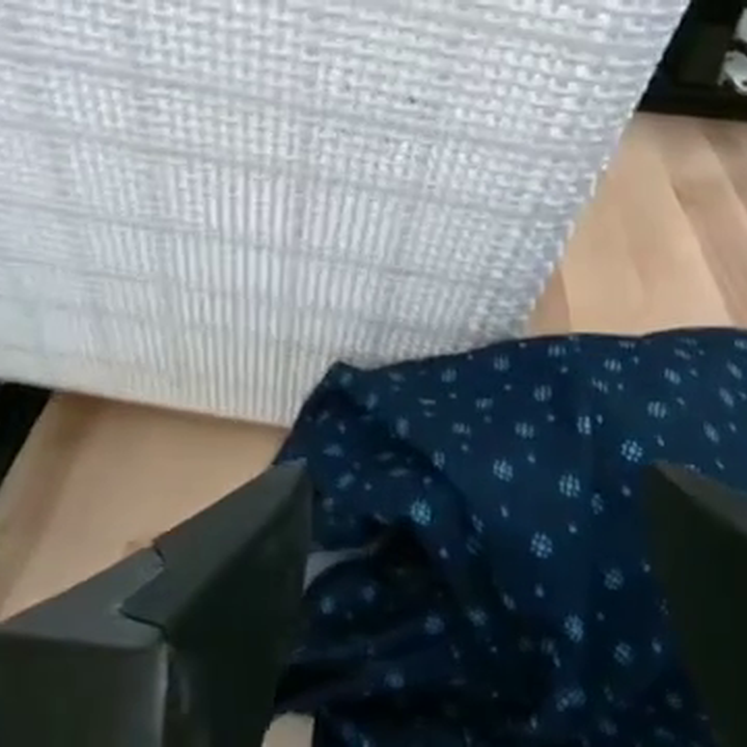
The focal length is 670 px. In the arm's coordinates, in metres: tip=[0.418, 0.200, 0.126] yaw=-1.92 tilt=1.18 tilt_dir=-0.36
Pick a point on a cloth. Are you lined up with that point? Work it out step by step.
Cloth: pixel (488, 640)
Spot straight below the gripper: (446, 680)
Error right in the image: about 0.009 m
Error up in the image: about 0.004 m
Image right, in the arm's axes = (cos(yaw), sin(yaw)) = (cos(-1.92), sin(-1.92)) = (-0.342, -0.940)
Image up, in the arm's axes = (-sin(yaw), cos(yaw)) = (0.940, -0.342)
Move = error right * image right + error up * image up = 0.009 * (-0.342, -0.940) + 0.004 * (0.940, -0.342) = (0.001, -0.010) m
Goal = tip + move = (0.418, 0.200) + (0.001, -0.010) = (0.419, 0.190) m
Length of the move = sqrt(0.001^2 + (-0.010)^2) = 0.010 m
Lined up (within 0.02 m)? 0.010 < 0.02, so yes
